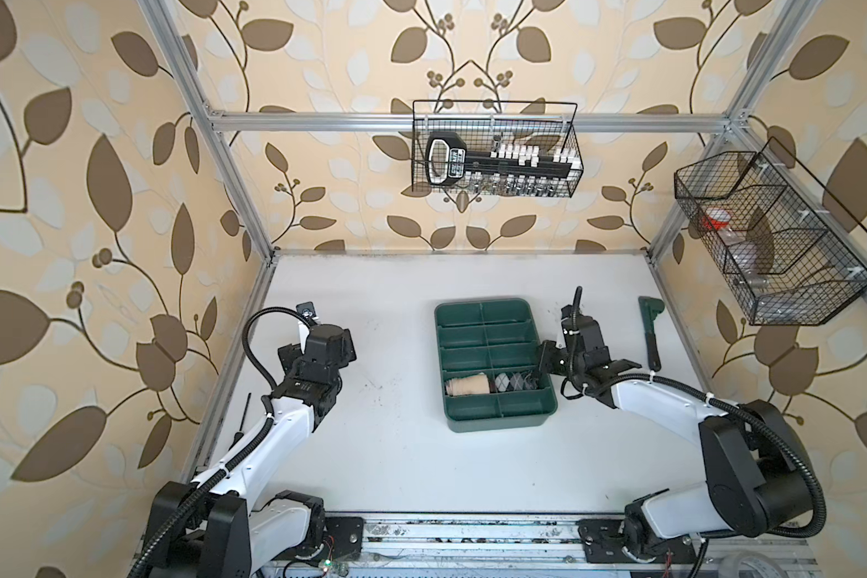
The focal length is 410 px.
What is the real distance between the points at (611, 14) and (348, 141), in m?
0.612
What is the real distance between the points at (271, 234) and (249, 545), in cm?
94.8
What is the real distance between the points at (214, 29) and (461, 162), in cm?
55.6
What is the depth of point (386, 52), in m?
0.837
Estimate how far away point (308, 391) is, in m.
0.620
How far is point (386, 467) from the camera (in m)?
1.242
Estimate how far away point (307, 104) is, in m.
0.921
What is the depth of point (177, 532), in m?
0.445
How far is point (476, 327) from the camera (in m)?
0.983
